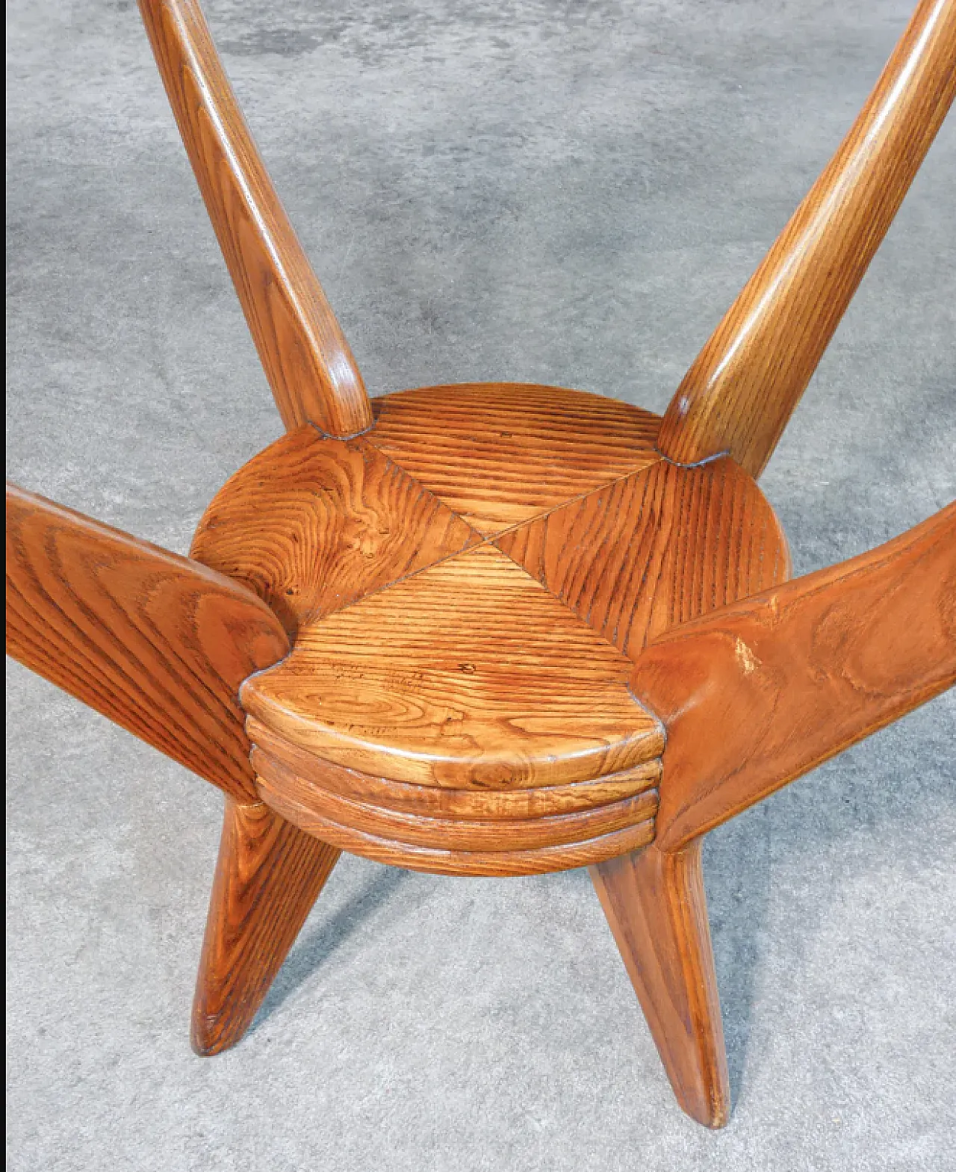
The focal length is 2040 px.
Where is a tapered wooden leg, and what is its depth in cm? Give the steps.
Position in the image: (671, 968)
Edges: (641, 851), (714, 1126)
Apparent size = √((714 − 641)² + (1126 − 851)²) = 285 px
Physical size ≈ 14.6 cm
Depth = focal length × physical size ÷ apparent size = 2040 × 14.6 ÷ 285 = 104.5 cm
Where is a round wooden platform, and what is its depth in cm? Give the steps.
Position in the image: (478, 618)
Edges: (263, 782), (727, 459)
Apparent size = √((727 − 263)² + (782 − 459)²) = 565 px
Physical size ≈ 27.8 cm
Depth = focal length × physical size ÷ apparent size = 2040 × 27.8 ÷ 565 = 100.4 cm
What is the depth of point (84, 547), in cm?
88.3
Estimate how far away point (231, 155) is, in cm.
108.7
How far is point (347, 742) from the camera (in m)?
0.933
